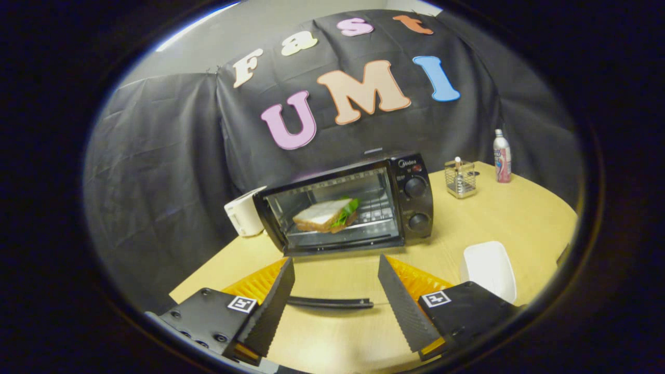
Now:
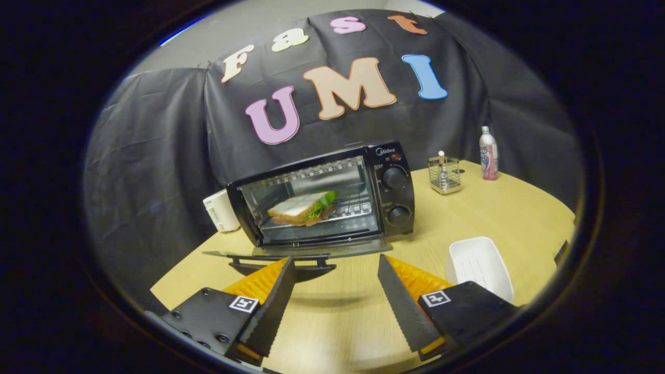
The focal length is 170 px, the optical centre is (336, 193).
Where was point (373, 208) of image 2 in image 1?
[394, 214]
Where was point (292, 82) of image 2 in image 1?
[306, 87]
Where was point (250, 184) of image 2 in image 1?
[276, 194]
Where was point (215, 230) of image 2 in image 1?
[236, 235]
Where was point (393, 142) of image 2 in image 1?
[414, 154]
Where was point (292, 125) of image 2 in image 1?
[309, 130]
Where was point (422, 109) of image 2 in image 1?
[436, 111]
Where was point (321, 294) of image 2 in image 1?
[346, 296]
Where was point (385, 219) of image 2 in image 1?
[406, 225]
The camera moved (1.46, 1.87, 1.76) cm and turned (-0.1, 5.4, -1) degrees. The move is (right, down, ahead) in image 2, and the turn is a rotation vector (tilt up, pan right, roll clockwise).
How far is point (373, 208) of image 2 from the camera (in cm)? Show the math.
Same point in image 1: (394, 214)
Lens distortion: small
Corrected for the turn = (394, 214) rotated by (0.1, -5.4, 1) degrees = (376, 214)
Shift in y = 214 - 208 = 6 px, too small to triangulate
Depth by eye ~ 29.2 cm
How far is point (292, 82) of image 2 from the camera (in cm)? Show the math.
Same point in image 1: (306, 87)
Lens distortion: too large to triangulate
Depth by eye ~ 64.0 cm
